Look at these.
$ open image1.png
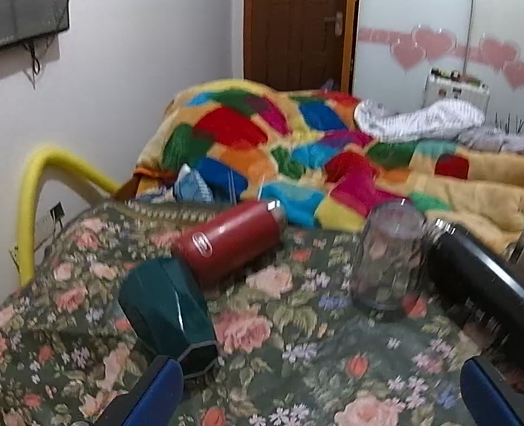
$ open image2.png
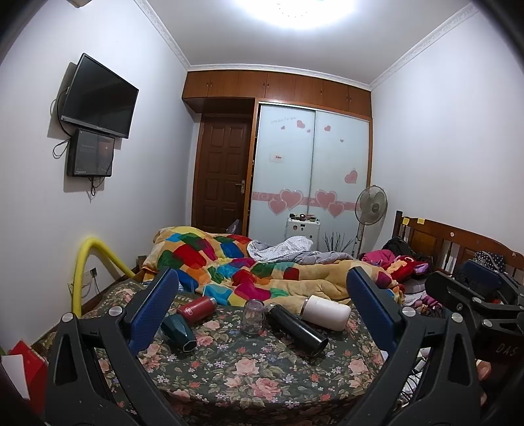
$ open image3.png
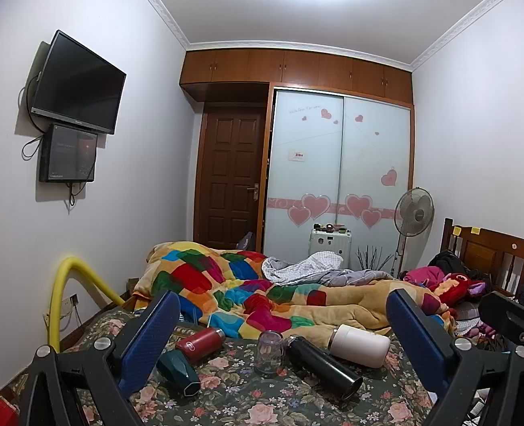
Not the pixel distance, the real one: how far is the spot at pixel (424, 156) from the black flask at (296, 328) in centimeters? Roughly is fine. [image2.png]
172 cm
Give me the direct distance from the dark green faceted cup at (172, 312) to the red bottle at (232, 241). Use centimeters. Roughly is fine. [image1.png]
11 cm
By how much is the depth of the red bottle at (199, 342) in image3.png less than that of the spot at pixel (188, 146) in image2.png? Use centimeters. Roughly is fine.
231 cm
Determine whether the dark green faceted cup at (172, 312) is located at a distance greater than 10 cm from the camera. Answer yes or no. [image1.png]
Yes
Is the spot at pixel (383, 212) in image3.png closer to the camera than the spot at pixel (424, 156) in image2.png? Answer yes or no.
No
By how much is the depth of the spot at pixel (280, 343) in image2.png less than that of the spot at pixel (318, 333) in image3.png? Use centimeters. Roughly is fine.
30 cm
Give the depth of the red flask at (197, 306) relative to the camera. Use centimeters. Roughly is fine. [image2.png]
51 cm
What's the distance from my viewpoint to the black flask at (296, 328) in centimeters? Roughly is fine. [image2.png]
44 cm
